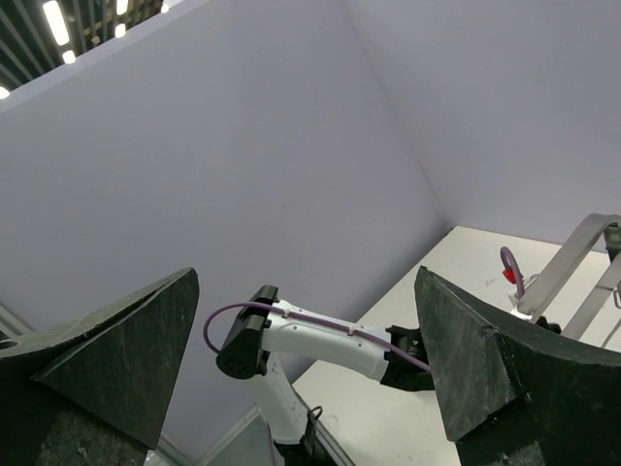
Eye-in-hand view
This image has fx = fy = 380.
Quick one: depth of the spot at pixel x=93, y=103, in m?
0.747 meters
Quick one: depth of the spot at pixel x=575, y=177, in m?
0.782 meters
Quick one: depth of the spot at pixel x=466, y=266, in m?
1.037 meters
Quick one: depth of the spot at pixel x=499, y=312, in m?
0.099 meters
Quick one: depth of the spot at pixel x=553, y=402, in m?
0.061 meters
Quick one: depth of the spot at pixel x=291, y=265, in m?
1.007 meters
